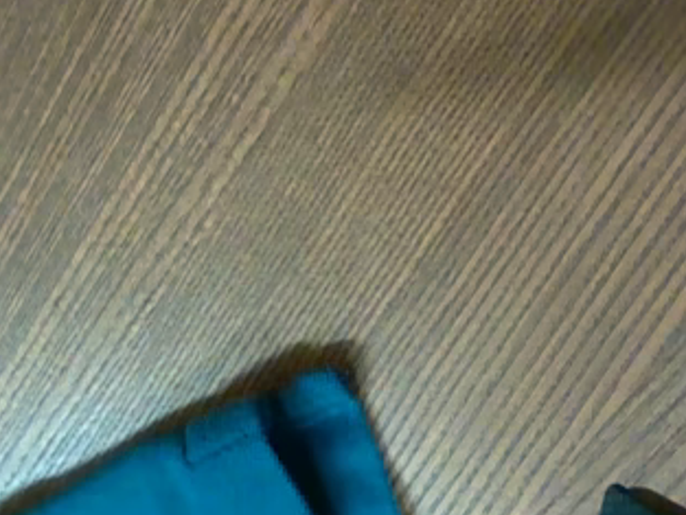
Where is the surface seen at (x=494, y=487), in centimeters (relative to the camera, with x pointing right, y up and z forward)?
(3.5, -5.4, 17.0)

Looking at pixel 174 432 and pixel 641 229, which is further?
pixel 174 432

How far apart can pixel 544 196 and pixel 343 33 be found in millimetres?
59

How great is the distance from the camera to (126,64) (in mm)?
180

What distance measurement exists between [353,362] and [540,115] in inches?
2.79

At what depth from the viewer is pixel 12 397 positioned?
199 mm

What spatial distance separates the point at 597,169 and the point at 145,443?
13.3cm

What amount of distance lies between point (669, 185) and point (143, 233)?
0.124 metres

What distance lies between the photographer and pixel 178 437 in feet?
0.616

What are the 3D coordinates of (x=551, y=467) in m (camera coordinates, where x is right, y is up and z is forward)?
(0.047, -0.048, 0.166)

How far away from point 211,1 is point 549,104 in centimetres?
8.4

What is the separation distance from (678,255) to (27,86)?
0.166m

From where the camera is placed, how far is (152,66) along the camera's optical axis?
0.178m

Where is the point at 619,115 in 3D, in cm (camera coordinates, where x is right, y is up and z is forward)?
(5.7, 3.0, 15.5)

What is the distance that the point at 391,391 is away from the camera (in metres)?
0.173

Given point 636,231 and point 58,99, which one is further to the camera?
point 58,99

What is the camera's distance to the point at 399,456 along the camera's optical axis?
174 mm

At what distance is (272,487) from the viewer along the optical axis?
0.600ft

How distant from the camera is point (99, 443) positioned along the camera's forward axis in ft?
0.636

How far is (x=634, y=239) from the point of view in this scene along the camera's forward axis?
0.516 ft

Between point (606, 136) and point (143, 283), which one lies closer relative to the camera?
point (606, 136)
